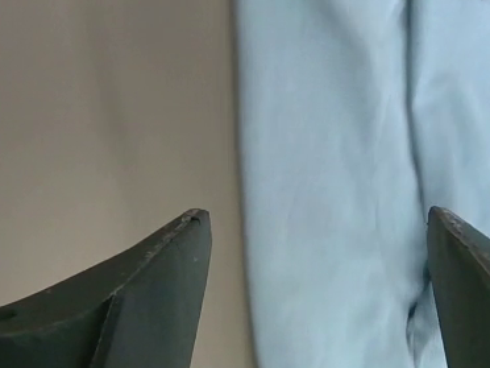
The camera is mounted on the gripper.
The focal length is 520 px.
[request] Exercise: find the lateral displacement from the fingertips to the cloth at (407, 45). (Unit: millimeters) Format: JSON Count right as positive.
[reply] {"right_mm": 49}
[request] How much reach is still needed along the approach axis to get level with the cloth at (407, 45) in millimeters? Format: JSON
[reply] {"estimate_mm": 145}
